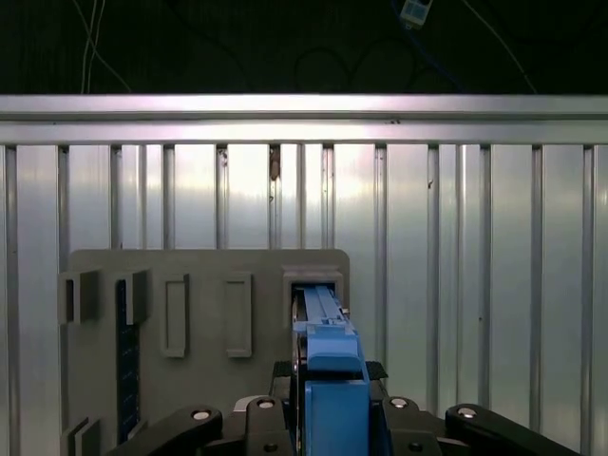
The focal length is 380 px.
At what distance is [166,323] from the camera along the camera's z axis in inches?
10.53

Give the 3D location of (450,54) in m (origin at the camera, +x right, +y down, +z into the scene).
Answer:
(0.438, -0.523, 1.099)

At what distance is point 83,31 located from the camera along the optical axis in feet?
3.608

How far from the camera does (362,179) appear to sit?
0.937 ft

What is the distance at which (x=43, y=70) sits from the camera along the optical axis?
1102 mm

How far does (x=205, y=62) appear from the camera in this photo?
3.585ft

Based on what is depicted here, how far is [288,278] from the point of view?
0.241 m

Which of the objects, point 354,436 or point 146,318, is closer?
point 354,436

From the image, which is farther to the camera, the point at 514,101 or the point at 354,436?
the point at 514,101

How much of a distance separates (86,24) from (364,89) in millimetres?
840

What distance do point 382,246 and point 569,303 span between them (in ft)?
0.501

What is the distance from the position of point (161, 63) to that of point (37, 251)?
3.216 ft

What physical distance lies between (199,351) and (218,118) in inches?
6.86

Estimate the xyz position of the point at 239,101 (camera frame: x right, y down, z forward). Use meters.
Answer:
(-0.046, -0.099, 0.283)

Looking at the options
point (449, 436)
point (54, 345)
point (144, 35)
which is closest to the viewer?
point (449, 436)

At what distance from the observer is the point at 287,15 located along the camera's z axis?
1.089m

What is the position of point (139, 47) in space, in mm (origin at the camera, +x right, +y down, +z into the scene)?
(-477, -544, 1096)

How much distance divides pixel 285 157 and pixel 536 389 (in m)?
0.265

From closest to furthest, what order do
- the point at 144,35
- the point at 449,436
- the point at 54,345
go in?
1. the point at 449,436
2. the point at 54,345
3. the point at 144,35

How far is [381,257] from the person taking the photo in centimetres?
28.8

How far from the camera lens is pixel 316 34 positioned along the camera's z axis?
3.577 feet

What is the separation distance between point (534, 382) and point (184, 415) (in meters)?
0.290

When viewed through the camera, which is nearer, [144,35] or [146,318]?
[146,318]
